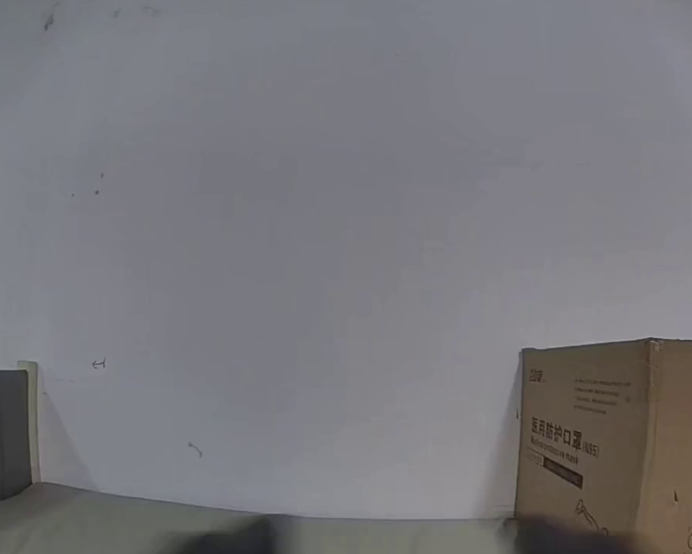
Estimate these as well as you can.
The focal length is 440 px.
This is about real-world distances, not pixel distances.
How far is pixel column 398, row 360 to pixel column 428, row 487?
Pixel column 398, row 360 and pixel column 428, row 487 are 371 mm apart.
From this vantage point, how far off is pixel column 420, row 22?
The depth of pixel column 420, row 22 is 1391 mm.
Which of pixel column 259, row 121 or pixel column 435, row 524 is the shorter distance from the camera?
Between pixel column 259, row 121 and pixel column 435, row 524, the one more in the foreground is pixel column 435, row 524.
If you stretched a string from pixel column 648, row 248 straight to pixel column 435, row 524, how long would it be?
As the crow flies, pixel column 648, row 248 to pixel column 435, row 524 is 1104 mm.
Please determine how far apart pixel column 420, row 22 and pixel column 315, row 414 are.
distance from pixel column 420, row 22 to pixel column 315, row 414 is roughly 1352 mm
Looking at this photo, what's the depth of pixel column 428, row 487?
From where the picture was taken, pixel column 428, row 487 is about 1098 mm away.
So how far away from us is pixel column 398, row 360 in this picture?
Seen from the camera, pixel column 398, row 360 lies at a depth of 1173 mm.
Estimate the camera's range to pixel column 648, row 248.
Pixel column 648, row 248 is at a depth of 1205 mm.
